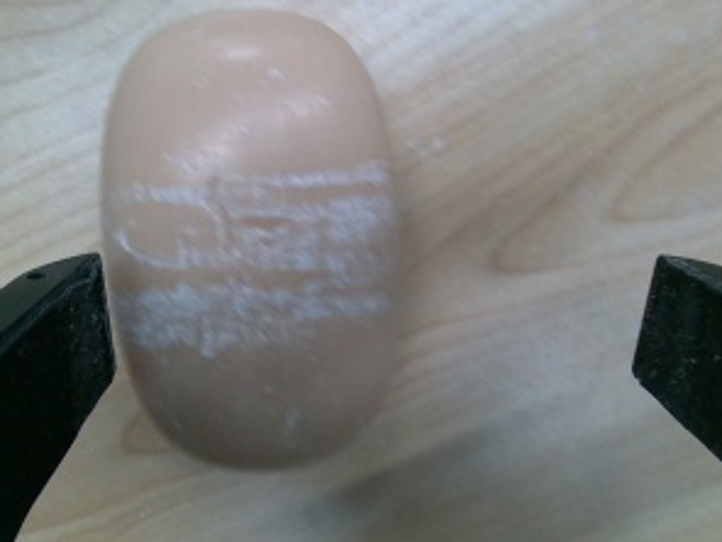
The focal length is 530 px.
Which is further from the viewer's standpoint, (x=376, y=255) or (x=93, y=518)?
(x=93, y=518)

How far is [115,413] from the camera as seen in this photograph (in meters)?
0.13

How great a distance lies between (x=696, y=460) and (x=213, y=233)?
0.12 meters

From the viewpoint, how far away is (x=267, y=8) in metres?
0.11

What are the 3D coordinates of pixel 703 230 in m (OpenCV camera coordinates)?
(0.076, -0.009, 0.125)

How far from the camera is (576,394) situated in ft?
0.43

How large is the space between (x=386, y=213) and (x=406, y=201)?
0.076 ft

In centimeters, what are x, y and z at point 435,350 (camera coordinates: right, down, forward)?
(1.7, 1.9, 12.7)

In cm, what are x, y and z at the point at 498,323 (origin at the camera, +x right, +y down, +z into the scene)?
(3.2, 1.2, 12.6)

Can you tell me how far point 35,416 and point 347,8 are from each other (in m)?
0.10

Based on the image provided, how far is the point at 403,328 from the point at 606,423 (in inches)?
2.13

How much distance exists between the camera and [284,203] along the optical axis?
9.2 centimetres

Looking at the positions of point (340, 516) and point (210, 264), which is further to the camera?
point (340, 516)

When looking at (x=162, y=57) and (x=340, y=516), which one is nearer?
(x=162, y=57)

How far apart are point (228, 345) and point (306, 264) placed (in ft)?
0.07

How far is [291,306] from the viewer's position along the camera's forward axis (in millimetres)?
95

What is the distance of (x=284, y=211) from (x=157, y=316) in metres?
0.03

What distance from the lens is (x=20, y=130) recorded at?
0.11 metres

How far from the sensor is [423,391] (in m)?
0.13

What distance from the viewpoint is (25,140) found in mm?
113

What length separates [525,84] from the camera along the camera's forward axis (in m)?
0.12
